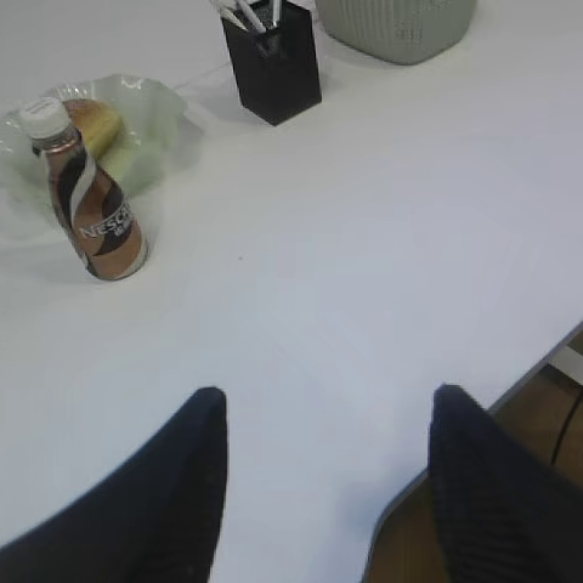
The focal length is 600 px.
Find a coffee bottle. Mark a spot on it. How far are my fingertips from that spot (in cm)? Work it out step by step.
Where the fingertips would meet: at (328, 429), depth ≈ 12.0 cm
Coffee bottle: at (90, 205), depth ≈ 48.5 cm
Ahead = object depth - fingertip depth = 48.5 - 12.0 = 36.5 cm
Right of the fingertips ≈ -18.5 cm
Down from the fingertips ≈ -8.5 cm
Total distance = √(ahead² + right² + down²) = √(36.5² + (-18.5)² + (-8.5)²) = 41.8 cm
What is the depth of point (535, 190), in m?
0.556
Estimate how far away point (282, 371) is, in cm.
45.5
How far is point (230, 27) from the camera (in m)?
0.639
